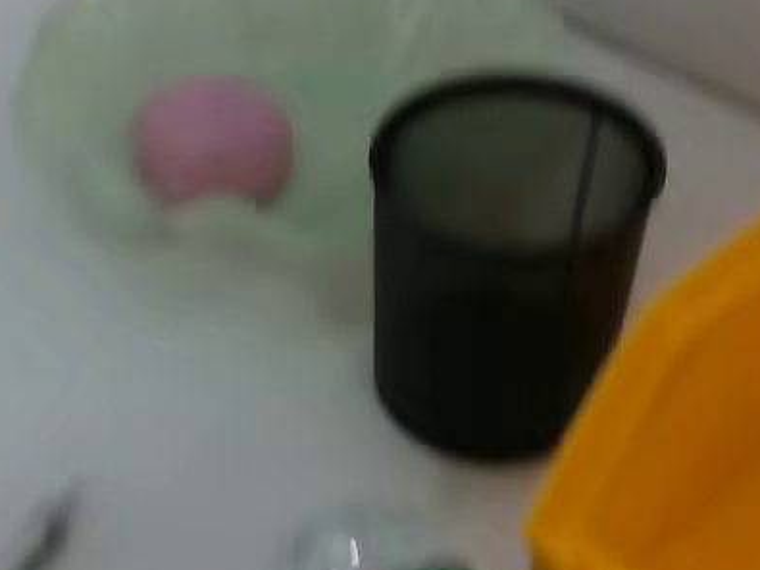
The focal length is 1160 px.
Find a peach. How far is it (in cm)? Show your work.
Pixel: (210, 137)
Edge pixels: (133, 142), (291, 138)
Size in pixels = sqrt((291 - 133)**2 + (142 - 138)**2) = 158 px
Physical size ~ 6.2 cm
Distance from the camera = focal length * physical size / size in pixels = 1160 * 6.2 / 158 = 45.5 cm
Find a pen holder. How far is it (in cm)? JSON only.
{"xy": [518, 264], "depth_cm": 30.8}
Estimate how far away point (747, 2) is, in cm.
47.0
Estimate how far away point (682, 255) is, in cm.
44.1
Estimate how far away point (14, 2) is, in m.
0.604
